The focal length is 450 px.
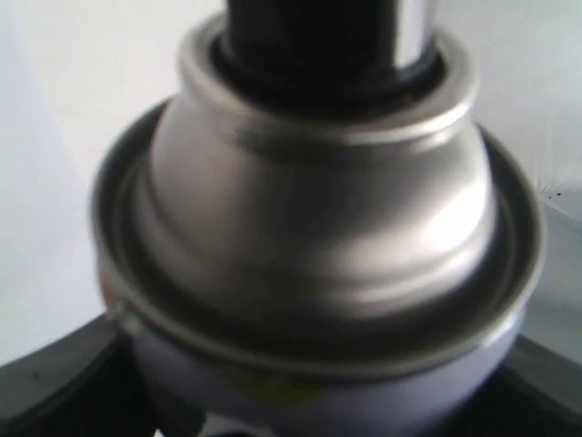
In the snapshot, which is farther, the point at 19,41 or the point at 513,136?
the point at 513,136

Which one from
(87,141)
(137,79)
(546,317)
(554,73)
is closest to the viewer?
(87,141)

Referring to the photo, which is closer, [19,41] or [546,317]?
[19,41]

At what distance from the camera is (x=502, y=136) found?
0.751 meters

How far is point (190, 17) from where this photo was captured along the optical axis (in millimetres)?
312

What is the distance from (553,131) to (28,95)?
74.8cm

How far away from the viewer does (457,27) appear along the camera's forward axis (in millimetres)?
695

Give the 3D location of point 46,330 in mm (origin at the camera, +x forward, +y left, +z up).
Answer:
(204, 110, -59)

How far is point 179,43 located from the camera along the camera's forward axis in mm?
286

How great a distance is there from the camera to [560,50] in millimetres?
667

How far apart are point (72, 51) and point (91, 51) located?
0.50 inches

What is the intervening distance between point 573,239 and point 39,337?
2.886 ft

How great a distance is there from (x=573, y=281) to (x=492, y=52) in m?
0.479

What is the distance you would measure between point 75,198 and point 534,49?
693 mm

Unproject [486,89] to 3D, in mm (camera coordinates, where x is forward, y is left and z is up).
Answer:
(727, -317, 178)

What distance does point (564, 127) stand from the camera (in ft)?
2.334

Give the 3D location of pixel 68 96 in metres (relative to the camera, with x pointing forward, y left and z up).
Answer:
(0.217, 0.106, 0.050)

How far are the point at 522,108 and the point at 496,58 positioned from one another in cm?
9.2

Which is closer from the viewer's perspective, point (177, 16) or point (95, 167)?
point (95, 167)

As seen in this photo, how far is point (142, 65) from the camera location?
26.5 cm

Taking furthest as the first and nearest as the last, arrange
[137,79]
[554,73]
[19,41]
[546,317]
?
[546,317] > [554,73] > [137,79] > [19,41]

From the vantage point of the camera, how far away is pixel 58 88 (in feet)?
0.693

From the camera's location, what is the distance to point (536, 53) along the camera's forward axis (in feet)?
2.225
